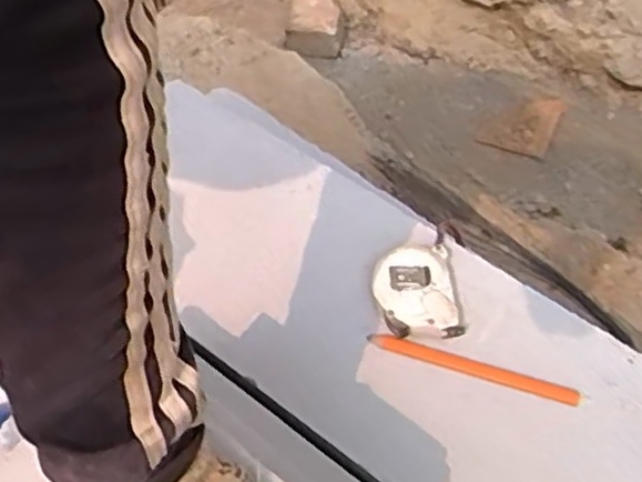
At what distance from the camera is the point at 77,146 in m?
0.23

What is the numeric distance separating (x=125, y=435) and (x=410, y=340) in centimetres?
35.8

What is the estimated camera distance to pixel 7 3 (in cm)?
19.8

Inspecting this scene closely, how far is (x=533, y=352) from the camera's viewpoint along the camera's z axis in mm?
646

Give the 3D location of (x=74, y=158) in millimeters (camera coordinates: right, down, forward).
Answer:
(-72, -24, 234)

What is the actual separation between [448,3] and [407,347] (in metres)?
1.13

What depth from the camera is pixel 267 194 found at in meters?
0.74

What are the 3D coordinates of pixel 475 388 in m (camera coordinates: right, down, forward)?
(0.121, 0.115, 0.637)

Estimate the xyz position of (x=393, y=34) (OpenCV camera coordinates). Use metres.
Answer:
(0.149, -0.425, 1.675)

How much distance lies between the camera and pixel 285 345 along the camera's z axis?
2.204ft

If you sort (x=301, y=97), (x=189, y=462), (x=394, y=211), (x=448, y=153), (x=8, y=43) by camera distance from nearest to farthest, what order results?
(x=8, y=43)
(x=189, y=462)
(x=394, y=211)
(x=301, y=97)
(x=448, y=153)

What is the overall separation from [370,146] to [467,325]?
0.51 meters

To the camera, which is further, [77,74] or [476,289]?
[476,289]

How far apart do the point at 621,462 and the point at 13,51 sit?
1.787 ft

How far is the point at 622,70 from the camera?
1.54 m

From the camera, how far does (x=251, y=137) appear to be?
76.6cm

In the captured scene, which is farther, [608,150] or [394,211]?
[608,150]

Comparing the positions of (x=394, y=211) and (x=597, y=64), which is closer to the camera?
(x=394, y=211)

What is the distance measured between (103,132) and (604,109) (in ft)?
4.95

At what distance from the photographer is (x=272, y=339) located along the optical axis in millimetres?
677

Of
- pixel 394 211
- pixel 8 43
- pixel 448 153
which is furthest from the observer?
pixel 448 153

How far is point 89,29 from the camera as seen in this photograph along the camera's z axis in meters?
0.21

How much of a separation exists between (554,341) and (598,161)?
0.99m
